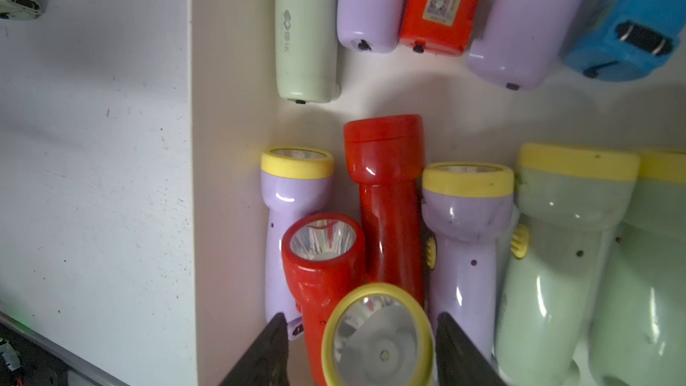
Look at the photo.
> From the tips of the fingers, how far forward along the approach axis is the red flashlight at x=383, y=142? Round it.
Looks like 6 centimetres.
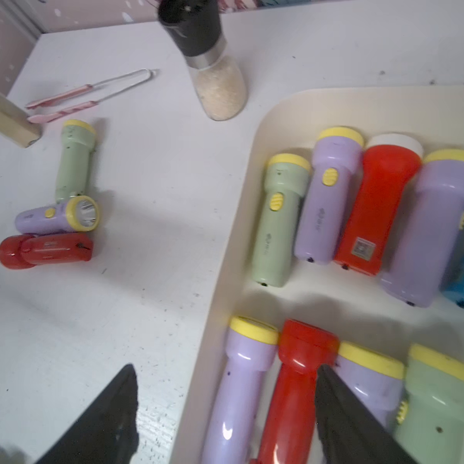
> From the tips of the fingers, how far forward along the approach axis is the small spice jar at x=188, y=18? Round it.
Looks like 23 centimetres.
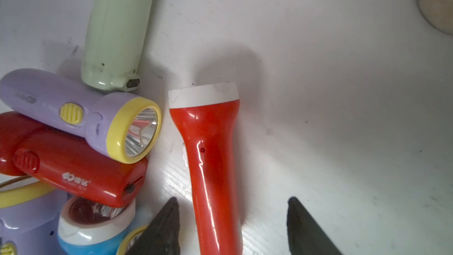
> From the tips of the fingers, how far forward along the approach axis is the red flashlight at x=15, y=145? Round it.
Looks like 4 centimetres.
